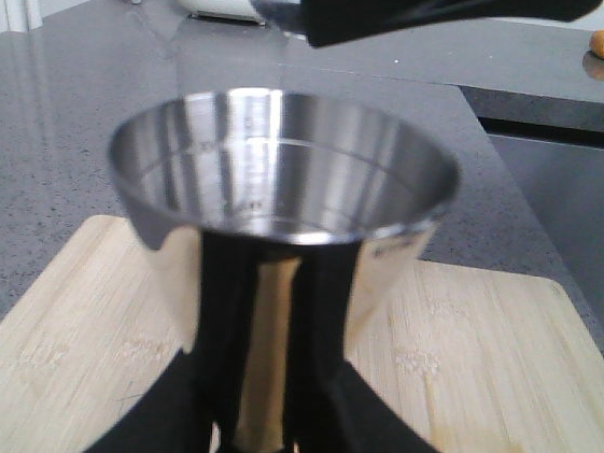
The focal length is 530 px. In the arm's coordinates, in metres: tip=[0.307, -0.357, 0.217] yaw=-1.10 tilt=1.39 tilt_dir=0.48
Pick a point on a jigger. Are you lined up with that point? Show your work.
Jigger: at (282, 208)
Spot straight below the gripper: (258, 367)
Offset right in the picture: about 0.003 m
Offset up in the picture: about 0.000 m
Picture right, in the arm's axes = (cos(yaw), sin(yaw)) = (cos(-1.10), sin(-1.10)) = (0.454, -0.891)
Picture up, in the arm's axes = (-sin(yaw), cos(yaw)) = (0.891, 0.454)
Move = offset right * picture right + offset up * picture up = 0.003 * (0.454, -0.891) + 0.000 * (0.891, 0.454) = (0.001, -0.003) m
Target = tip + move = (0.307, -0.357) + (0.001, -0.003) = (0.308, -0.360) m
Length of the move = sqrt(0.001^2 + (-0.003)^2) = 0.003 m
Lined up (within 0.02 m)? 0.003 < 0.02, so yes
